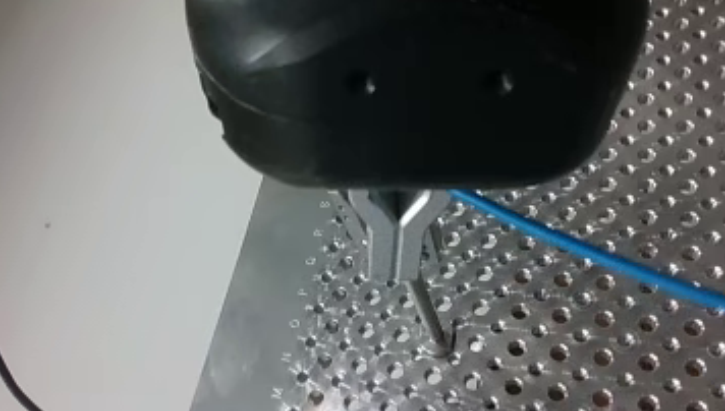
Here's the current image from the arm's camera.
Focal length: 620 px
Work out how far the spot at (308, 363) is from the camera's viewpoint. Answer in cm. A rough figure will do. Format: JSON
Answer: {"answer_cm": 34}
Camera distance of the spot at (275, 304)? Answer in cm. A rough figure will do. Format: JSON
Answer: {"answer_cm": 36}
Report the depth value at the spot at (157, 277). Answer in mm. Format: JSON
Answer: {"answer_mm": 1289}
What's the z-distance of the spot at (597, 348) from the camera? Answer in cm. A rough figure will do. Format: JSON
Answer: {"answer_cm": 31}
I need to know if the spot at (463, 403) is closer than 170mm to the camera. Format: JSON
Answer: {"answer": false}
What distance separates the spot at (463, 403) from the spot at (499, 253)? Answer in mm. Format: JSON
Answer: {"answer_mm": 85}
